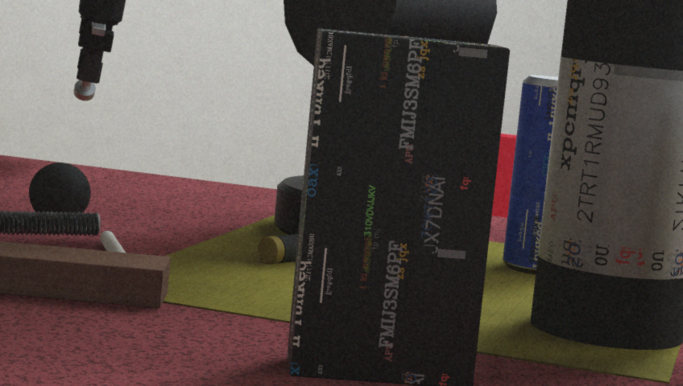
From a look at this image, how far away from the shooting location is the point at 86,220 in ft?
3.223

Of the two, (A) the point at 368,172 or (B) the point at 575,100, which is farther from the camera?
(B) the point at 575,100

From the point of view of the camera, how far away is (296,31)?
1.084m

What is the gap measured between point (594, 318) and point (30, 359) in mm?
314

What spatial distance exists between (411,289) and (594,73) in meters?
0.189

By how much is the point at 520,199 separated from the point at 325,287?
35.1 cm

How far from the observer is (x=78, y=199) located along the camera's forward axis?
1.037 meters

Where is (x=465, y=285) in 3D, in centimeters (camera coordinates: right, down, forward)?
(5.8, 4.3, 70.5)

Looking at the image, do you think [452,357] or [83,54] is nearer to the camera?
[452,357]

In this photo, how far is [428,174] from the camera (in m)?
0.696

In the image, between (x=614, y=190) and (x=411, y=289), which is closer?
(x=411, y=289)

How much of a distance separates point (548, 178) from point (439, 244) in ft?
0.566

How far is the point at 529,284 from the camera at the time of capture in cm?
98.9

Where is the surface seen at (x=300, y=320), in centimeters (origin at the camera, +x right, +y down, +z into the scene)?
(-1.9, 6.0, 70.1)

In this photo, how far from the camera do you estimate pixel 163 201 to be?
47.16 inches

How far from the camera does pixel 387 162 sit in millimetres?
694

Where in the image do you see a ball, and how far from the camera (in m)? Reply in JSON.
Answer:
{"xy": [60, 189], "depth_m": 1.030}

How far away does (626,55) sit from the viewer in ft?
2.644
